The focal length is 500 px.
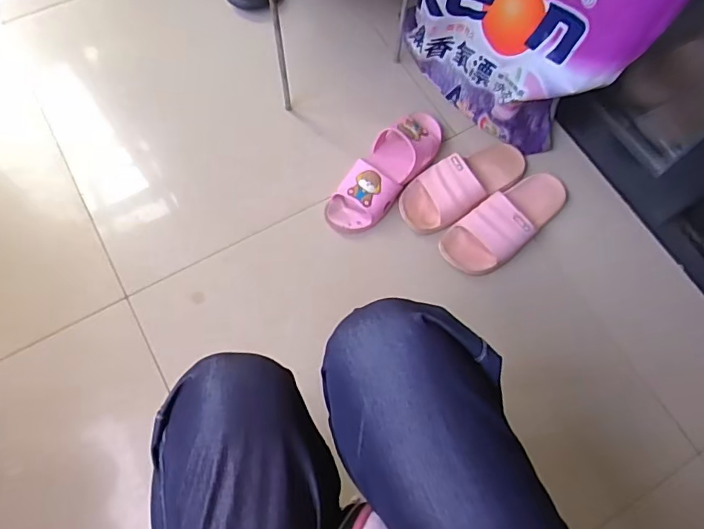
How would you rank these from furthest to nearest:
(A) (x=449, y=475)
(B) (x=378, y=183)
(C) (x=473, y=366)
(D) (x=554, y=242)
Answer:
(D) (x=554, y=242), (B) (x=378, y=183), (C) (x=473, y=366), (A) (x=449, y=475)

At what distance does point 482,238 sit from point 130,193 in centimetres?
57.5

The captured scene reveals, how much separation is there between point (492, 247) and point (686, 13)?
458 mm

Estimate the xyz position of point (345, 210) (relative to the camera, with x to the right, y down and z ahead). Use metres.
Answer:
(-0.011, -0.087, 0.814)

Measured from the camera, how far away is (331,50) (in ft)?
3.260

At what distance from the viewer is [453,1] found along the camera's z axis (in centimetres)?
78.5

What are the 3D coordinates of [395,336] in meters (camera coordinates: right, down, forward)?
(0.028, 0.047, 0.326)

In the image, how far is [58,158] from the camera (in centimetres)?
84.4

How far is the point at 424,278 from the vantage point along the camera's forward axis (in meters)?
0.822

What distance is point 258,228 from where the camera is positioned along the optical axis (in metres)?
0.807

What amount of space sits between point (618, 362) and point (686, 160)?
322mm

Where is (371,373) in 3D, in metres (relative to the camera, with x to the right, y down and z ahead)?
(0.012, 0.070, 0.325)

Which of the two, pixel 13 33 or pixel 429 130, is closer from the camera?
pixel 429 130

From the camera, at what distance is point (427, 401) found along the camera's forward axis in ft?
1.035

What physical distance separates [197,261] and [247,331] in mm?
146

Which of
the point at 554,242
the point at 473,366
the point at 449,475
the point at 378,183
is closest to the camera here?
the point at 449,475

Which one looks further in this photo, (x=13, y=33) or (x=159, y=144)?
(x=13, y=33)

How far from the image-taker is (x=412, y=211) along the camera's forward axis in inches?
32.88

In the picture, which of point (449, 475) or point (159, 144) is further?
point (159, 144)

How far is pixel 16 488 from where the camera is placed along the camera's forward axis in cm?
69.9

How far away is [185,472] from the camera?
0.323 metres

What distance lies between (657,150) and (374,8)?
1.811 ft

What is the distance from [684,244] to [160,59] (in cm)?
92.4
